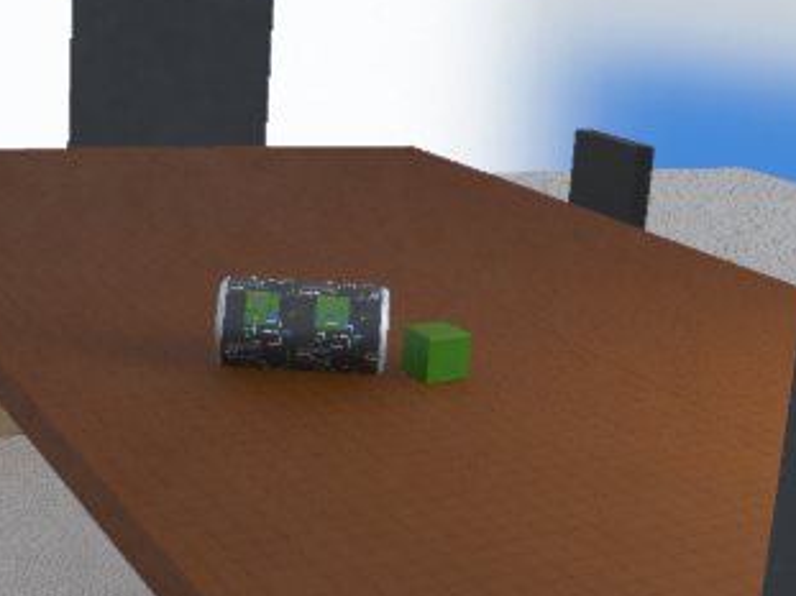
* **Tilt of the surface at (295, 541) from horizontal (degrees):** 0
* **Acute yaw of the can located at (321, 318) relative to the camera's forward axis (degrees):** 88
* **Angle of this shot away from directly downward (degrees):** 75
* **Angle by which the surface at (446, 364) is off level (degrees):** 90
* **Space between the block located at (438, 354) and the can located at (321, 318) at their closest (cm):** 1.3
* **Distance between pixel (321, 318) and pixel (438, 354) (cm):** 9.1
